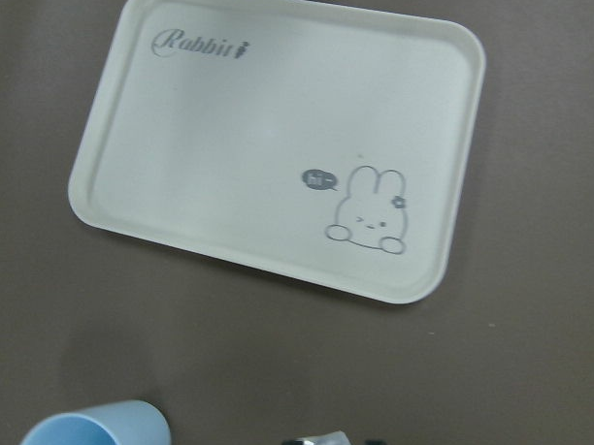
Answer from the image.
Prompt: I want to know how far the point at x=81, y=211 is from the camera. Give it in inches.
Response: 14.1 inches

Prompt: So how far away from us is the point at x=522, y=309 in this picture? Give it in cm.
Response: 30.2 centimeters

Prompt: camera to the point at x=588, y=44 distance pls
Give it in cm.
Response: 33.5 centimeters

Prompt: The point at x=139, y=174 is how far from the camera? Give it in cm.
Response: 36.4 centimeters

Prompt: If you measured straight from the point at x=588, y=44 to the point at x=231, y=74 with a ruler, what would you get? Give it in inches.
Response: 10.9 inches

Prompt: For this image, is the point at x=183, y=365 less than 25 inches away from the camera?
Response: Yes

